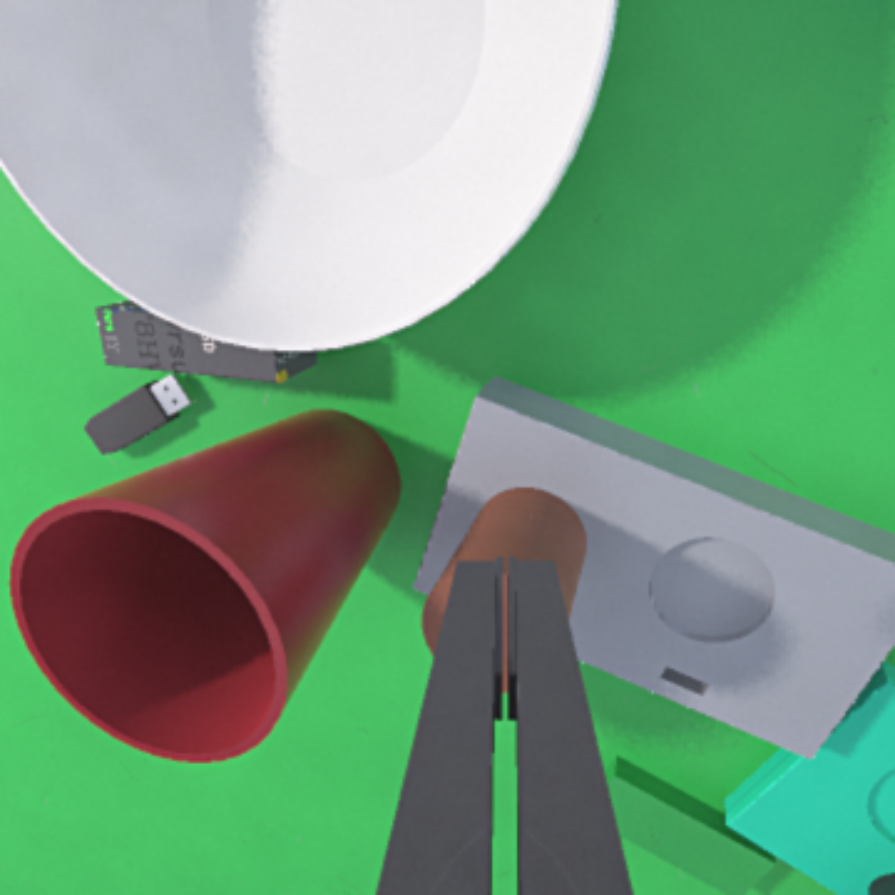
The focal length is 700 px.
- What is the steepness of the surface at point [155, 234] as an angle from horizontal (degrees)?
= 61
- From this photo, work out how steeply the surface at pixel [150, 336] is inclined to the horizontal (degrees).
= 0
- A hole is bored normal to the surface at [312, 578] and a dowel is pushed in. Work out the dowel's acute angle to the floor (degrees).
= 6
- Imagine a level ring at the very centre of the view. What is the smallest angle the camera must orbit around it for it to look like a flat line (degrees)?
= 62
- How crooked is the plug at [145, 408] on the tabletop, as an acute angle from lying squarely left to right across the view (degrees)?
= 31
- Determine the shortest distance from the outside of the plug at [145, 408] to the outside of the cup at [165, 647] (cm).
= 3.1
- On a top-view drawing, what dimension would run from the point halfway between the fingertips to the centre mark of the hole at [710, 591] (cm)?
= 6.5
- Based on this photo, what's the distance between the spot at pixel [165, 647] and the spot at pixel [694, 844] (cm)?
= 20.7
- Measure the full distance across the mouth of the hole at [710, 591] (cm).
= 3.7
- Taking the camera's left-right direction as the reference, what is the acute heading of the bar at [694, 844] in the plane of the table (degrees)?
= 23
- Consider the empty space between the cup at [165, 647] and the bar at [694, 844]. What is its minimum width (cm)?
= 12.7
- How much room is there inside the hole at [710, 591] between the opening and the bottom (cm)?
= 0.4
